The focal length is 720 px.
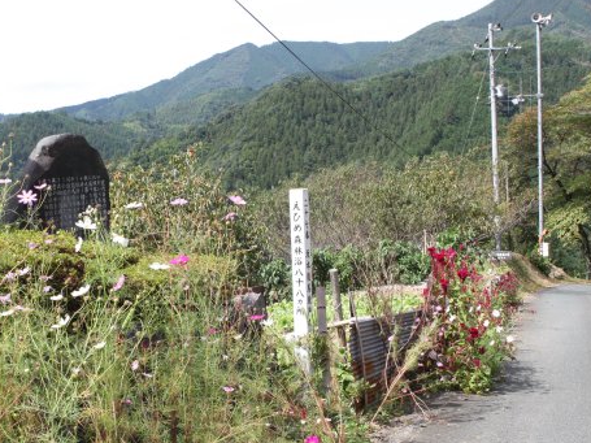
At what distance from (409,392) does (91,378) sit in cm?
460

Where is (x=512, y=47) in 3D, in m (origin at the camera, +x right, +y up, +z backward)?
(9.78, 7.95, -33.95)

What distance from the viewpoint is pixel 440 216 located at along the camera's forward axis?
24.2m

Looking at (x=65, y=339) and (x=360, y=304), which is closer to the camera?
(x=65, y=339)

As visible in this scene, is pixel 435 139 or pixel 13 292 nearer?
pixel 13 292

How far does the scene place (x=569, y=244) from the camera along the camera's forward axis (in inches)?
1841

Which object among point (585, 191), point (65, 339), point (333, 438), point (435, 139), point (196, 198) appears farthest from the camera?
point (435, 139)

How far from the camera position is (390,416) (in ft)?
22.9

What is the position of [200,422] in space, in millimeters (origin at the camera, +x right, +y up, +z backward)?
(-493, -1035, -3732)

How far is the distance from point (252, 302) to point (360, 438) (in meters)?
1.39

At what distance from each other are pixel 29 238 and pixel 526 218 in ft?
137

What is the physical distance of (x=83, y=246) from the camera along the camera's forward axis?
4.19 metres

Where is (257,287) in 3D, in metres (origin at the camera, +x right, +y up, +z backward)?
(-0.43, -0.74, -8.08)

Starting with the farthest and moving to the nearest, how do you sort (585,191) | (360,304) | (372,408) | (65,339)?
1. (585,191)
2. (360,304)
3. (372,408)
4. (65,339)

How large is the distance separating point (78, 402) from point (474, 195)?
2509 centimetres

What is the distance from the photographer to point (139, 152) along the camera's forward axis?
53639 millimetres

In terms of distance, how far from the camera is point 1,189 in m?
4.66

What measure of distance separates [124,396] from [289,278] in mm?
14043

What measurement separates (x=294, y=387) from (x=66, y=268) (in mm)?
2183

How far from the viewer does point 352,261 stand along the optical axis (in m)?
18.5

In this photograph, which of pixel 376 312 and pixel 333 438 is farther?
pixel 376 312

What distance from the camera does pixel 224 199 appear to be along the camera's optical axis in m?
14.8

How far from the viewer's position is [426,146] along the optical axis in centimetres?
7666
